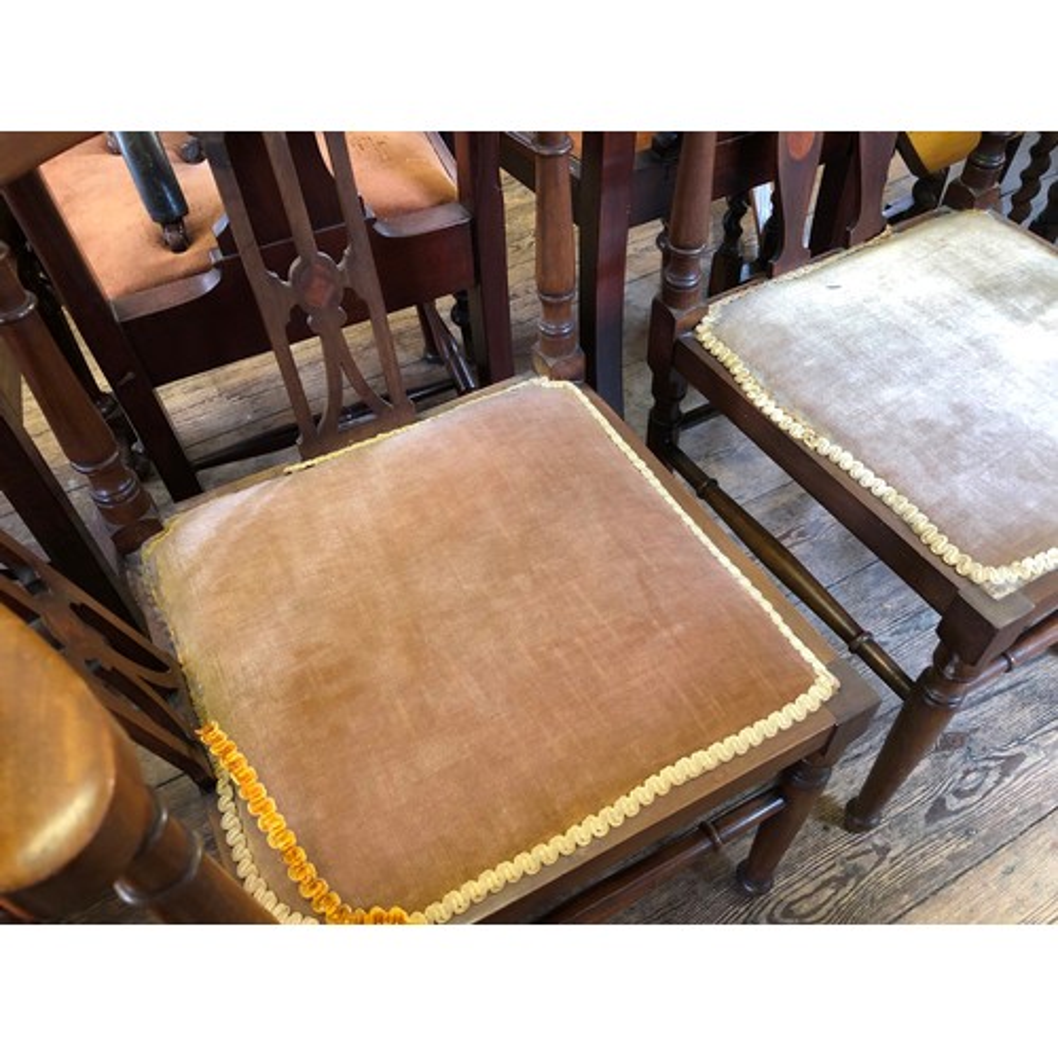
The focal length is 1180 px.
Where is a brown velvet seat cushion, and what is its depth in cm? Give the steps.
Position in the image: (468, 648)
Edges: (183, 661), (792, 635)
Size in pixels = sqrt((792 - 183)^2 + (661 - 635)^2) = 610 px
Actual size ≈ 42.9 cm
Distance from the camera = focal length * actual size / size in pixels = 1180 * 42.9 / 610 = 83.0 cm
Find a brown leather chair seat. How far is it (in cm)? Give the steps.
Position in the image: (138, 238)
Edges: (66, 221), (447, 170)
Size in pixels = sqrt((447 - 66)^2 + (221 - 170)^2) = 384 px
Actual size ≈ 37.2 cm
Distance from the camera = focal length * actual size / size in pixels = 1180 * 37.2 / 384 = 114.3 cm
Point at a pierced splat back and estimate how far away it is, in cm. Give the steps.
Position in the image: (312, 284)
Edges: (261, 136), (362, 432)
Size in pixels = sqrt((362 - 261)^2 + (432 - 136)^2) = 313 px
Actual size ≈ 23.9 cm
Distance from the camera = focal length * actual size / size in pixels = 1180 * 23.9 / 313 = 90.1 cm
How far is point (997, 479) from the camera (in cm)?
92.1
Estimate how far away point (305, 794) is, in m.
0.776
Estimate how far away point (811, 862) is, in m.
1.143
